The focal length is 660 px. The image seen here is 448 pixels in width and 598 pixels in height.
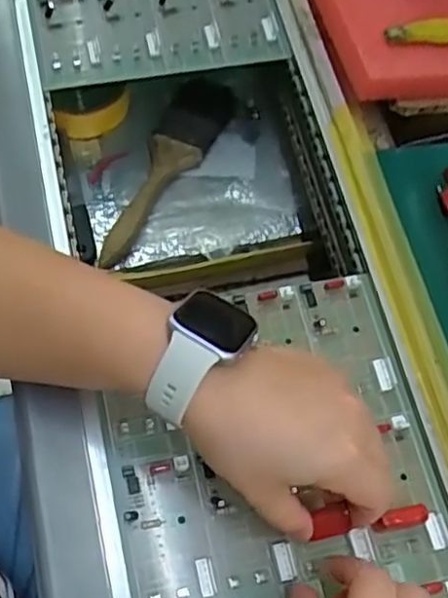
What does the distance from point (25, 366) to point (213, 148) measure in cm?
29.8

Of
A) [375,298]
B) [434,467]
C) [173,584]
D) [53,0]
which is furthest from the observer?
[53,0]

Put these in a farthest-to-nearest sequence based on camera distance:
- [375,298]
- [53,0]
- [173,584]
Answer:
[53,0] → [375,298] → [173,584]

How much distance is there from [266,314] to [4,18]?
0.29 m

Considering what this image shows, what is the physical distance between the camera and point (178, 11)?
1.740 ft

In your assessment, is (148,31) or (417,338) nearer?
(417,338)

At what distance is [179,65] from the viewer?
52.3 cm

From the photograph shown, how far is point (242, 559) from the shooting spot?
35.7cm

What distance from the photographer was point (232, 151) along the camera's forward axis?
1.892 ft

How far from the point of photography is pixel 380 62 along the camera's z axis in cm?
47.0

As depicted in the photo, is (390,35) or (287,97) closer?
(390,35)

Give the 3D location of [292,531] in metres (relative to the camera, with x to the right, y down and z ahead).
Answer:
(0.035, 0.120, 0.335)

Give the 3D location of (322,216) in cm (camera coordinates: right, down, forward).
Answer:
(7.0, -5.8, 50.4)

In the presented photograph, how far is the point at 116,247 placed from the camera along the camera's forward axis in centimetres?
52.2

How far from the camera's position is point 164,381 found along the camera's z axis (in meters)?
0.29

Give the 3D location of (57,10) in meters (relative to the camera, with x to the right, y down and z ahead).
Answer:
(-0.125, -0.212, 0.507)

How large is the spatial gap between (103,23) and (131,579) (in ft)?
1.31

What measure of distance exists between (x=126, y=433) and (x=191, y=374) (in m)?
0.11

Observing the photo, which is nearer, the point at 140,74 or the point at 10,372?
the point at 10,372

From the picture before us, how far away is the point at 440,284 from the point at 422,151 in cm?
10.2

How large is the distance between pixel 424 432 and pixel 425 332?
61mm

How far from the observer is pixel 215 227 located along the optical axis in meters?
0.55

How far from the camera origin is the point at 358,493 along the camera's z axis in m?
0.32
